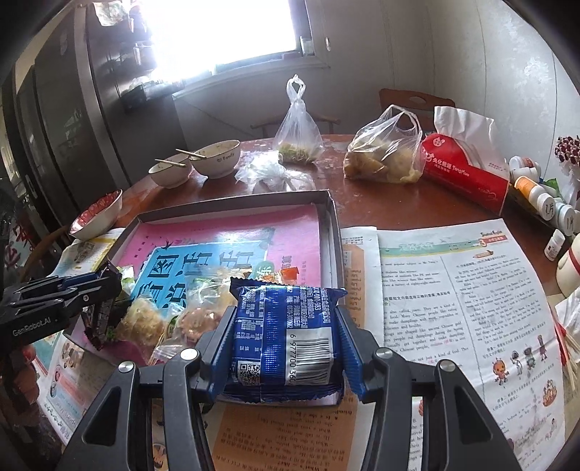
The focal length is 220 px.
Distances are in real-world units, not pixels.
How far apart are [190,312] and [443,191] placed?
39.6cm

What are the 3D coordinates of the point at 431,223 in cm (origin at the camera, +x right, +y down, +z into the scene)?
(19.3, -4.1, 25.1)

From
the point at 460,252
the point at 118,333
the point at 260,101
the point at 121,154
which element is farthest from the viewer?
the point at 260,101

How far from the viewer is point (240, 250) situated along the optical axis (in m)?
0.25

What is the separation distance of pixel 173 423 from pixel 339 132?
129.4 cm

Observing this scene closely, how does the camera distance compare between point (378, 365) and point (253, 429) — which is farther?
point (253, 429)

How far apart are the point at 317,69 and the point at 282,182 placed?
1043 millimetres

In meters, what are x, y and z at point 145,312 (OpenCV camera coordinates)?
(-0.122, 0.051, 0.158)

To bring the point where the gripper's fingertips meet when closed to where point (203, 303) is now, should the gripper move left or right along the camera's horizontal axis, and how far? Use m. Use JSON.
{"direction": "left", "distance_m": 0.052}

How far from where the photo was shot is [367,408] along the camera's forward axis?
12.4 cm

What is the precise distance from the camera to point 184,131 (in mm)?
1133

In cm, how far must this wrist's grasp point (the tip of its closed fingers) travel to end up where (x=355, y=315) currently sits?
7.8

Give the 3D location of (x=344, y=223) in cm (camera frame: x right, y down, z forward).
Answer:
(7.3, -3.9, 27.5)

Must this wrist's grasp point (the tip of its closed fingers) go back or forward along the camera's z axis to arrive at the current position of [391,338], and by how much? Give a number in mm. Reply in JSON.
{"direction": "forward", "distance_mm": 30}

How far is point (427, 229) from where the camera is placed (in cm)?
23.9

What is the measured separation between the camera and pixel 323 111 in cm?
102.8

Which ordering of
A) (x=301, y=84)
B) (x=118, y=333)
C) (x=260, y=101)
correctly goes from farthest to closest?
(x=260, y=101), (x=301, y=84), (x=118, y=333)

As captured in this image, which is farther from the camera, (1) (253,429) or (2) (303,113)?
(2) (303,113)

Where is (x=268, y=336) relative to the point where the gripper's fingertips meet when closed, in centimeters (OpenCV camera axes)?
(-1.0, 0.3, -2.9)

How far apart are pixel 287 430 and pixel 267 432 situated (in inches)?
0.56

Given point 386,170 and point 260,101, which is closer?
point 386,170

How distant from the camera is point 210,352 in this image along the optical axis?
0.08 meters

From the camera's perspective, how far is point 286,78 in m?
0.92

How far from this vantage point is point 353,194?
0.32 m

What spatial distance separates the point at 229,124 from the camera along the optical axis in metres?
1.12

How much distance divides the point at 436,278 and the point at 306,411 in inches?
6.96
